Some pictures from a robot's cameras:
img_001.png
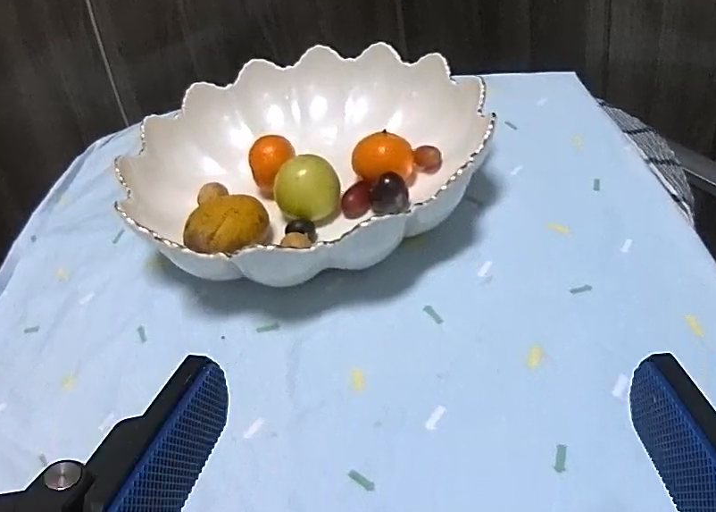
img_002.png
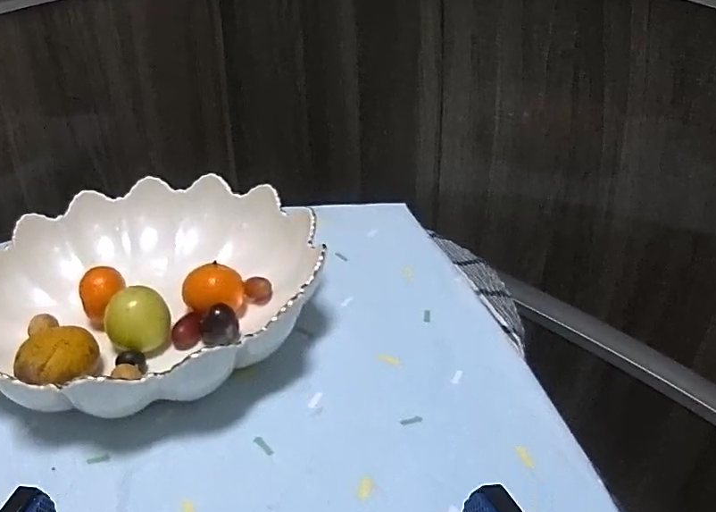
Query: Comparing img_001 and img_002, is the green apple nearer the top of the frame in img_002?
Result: no
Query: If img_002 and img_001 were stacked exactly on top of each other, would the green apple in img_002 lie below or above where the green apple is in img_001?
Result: below
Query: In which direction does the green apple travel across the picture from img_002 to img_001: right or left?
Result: right
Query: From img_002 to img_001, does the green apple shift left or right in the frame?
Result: right
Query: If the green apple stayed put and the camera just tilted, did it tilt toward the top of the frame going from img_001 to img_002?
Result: yes
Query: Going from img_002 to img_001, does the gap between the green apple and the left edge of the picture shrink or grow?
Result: grow
